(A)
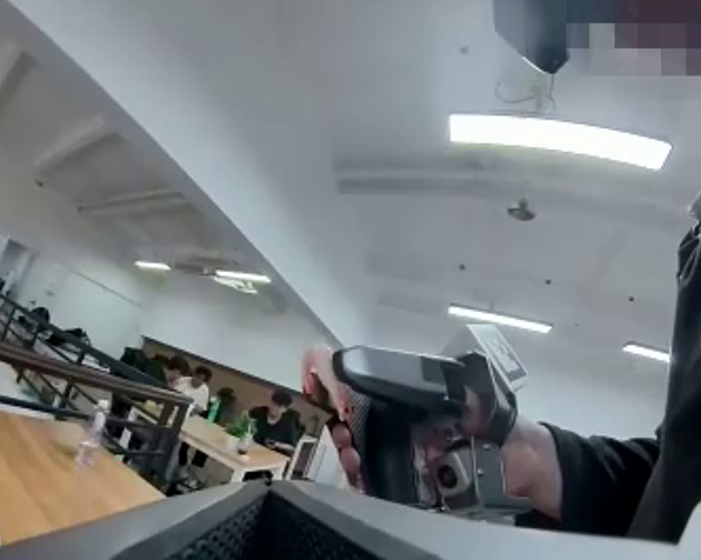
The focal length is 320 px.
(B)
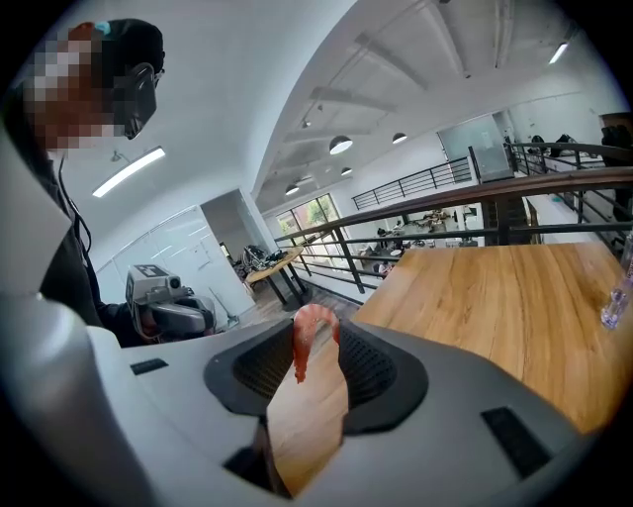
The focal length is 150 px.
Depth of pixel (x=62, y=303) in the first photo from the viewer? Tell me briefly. Close to 13.9 ft.
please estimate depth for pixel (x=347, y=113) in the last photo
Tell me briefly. Looks like 10.1 ft.
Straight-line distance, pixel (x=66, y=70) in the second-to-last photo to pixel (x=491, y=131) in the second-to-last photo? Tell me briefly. About 5.9 ft, straight-line.
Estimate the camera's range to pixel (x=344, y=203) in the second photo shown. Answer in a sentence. It's 23.7 ft away.
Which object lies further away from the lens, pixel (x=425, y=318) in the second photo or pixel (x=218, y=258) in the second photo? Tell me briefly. Pixel (x=218, y=258) in the second photo, I'd say.
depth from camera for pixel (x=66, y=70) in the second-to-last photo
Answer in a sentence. The camera is 2.7 ft from pixel (x=66, y=70) in the second-to-last photo.
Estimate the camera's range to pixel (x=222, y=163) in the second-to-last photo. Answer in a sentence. It's roughly 5.4 ft from the lens.
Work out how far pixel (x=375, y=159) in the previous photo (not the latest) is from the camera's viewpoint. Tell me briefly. Maybe 8.9 ft.
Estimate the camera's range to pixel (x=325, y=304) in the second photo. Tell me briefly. 5.9 ft from the camera.
